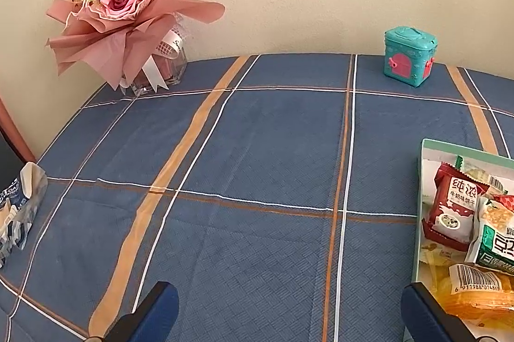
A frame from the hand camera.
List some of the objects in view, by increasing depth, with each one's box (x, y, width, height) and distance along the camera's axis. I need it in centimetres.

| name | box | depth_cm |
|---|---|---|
| red snack packet | [423, 163, 66, 89] | 21.8 |
| teal bin | [384, 26, 53, 61] | 37.7 |

